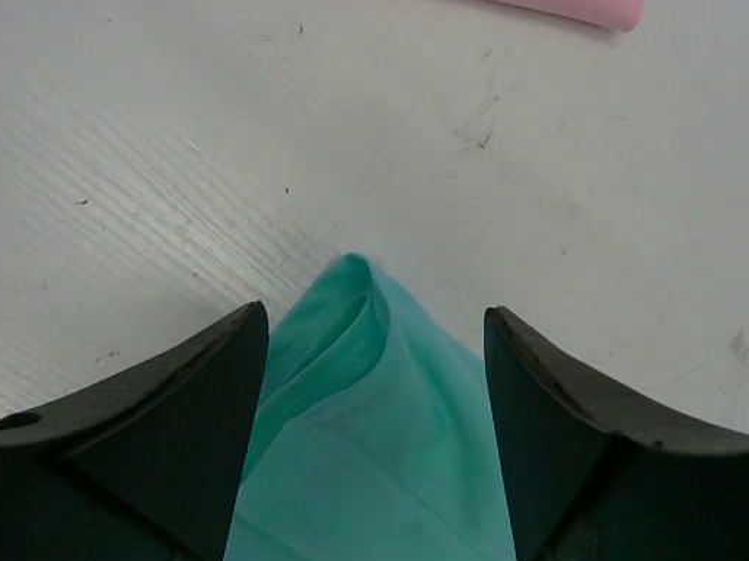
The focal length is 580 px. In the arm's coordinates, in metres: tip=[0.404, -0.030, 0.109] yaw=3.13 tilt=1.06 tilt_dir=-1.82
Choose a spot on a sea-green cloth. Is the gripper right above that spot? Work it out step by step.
Sea-green cloth: pixel (372, 491)
Going straight down, the gripper lands at: (302, 317)
Offset right in the picture ~ 0.029 m
Offset up in the picture ~ -0.069 m
Picture right, in the arm's axes = (cos(yaw), sin(yaw)) = (cos(3.13), sin(3.13)) = (-1.000, 0.012)
Picture up, in the arm's axes = (-sin(yaw), cos(yaw)) = (-0.012, -1.000)
Move = offset right * picture right + offset up * picture up = 0.029 * (-1.000, 0.012) + (-0.069) * (-0.012, -1.000) = (-0.028, 0.069) m
New position = tip + move = (0.404, -0.030) + (-0.028, 0.069) = (0.376, 0.039) m
Length of the move = sqrt((-0.028)**2 + 0.069**2) = 0.074 m
Lined up (within 0.02 m)? 0.074 >= 0.02, so no
